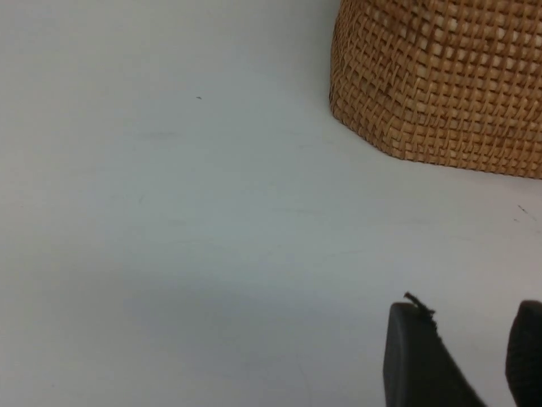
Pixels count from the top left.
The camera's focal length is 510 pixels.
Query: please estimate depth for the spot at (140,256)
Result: 24.2cm.
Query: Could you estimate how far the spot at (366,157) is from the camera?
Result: 32.7cm.
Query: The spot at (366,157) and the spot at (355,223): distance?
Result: 6.1cm.
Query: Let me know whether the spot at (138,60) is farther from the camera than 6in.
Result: Yes.
